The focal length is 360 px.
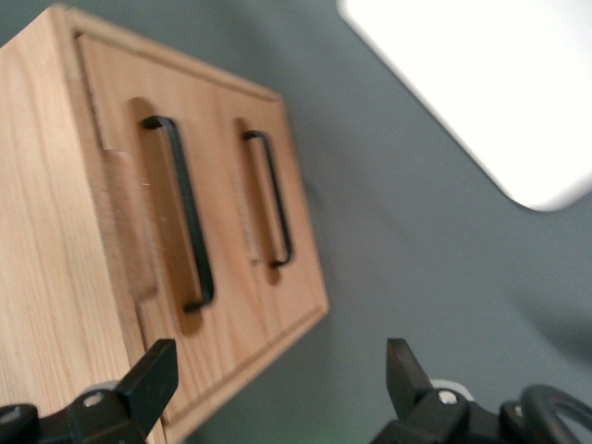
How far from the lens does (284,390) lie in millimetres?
605

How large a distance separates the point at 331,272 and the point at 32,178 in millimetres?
385

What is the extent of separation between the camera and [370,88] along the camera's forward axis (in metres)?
0.48

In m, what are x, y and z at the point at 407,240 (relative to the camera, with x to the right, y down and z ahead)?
(0.146, 0.025, 0.484)

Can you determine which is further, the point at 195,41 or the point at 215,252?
the point at 195,41

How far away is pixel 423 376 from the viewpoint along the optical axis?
10.9 centimetres

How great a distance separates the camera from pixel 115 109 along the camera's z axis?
0.27 meters

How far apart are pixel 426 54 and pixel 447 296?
312mm

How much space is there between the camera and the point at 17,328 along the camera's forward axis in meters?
0.31

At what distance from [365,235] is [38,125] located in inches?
15.36

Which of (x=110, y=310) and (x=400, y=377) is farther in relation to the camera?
(x=110, y=310)

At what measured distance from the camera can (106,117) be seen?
0.869 feet

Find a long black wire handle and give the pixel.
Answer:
[189, 205]

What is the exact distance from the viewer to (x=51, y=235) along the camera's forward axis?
10.66 inches

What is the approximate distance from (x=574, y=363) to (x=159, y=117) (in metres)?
0.52

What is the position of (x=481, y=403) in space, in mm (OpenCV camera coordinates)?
(238, 239, 464)

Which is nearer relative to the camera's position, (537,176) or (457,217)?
(537,176)

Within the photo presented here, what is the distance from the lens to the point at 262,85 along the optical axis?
55.3 centimetres
